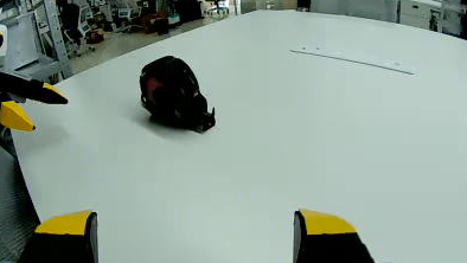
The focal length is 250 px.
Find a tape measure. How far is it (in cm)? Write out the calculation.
Position in the image: (173, 92)
Edge pixels: (153, 60), (189, 130)
Apparent span = √((189 − 153)² + (130 − 60)²) = 79 px
Actual span ≈ 10.1 cm
Depth = focal length × actual span / apparent span = 250 × 10.1 / 79 = 32.0 cm
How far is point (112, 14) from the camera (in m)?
5.126
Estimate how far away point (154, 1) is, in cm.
493.3
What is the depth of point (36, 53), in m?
1.083
